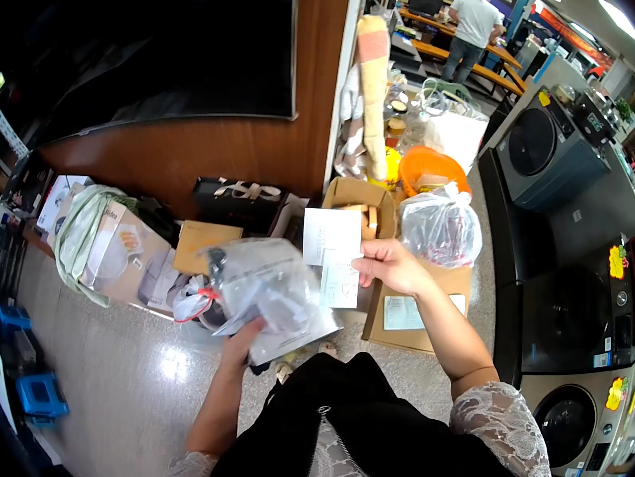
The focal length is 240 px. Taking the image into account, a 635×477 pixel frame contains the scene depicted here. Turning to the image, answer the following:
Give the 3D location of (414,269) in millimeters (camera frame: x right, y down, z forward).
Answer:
(126, 40, 299)

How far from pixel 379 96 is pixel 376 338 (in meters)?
0.497

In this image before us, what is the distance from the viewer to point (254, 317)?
362mm

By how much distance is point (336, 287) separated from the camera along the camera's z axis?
0.332 metres

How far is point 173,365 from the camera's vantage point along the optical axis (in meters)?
1.143

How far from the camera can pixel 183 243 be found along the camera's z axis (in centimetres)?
70.9

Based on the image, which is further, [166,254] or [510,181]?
[510,181]

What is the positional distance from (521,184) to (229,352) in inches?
74.59

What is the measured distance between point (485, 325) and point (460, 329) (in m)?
1.393

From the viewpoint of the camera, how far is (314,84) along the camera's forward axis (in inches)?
14.43

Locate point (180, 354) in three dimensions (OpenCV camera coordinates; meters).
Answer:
(-0.837, 0.685, 1.180)

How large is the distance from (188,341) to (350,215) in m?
0.648

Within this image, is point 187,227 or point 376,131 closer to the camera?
point 376,131

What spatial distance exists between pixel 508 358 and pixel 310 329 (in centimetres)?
138.7

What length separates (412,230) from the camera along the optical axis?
52.3 centimetres

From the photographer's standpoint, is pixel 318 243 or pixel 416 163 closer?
pixel 318 243

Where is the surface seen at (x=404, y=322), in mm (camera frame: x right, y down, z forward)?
(202, 195, 520)

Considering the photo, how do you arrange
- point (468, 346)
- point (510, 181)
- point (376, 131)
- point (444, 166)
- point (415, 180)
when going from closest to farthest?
point (468, 346), point (376, 131), point (444, 166), point (415, 180), point (510, 181)

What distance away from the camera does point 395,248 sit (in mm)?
309

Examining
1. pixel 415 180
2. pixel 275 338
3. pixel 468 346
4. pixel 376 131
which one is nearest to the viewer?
pixel 468 346

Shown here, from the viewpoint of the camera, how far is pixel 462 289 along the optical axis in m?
0.554

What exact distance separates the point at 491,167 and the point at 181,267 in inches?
84.49

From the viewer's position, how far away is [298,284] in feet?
1.233
